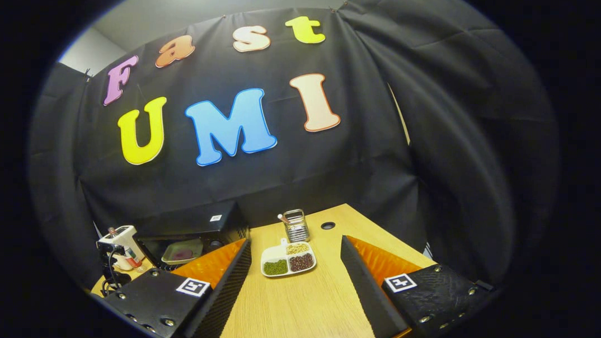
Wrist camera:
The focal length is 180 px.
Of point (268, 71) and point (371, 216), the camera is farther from point (371, 216).
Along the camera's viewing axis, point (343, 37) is 71 centimetres out.
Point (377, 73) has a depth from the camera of 71 centimetres.
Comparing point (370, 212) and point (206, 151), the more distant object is point (370, 212).
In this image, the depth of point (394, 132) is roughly 73 centimetres.
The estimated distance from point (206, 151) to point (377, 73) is 89 centimetres.
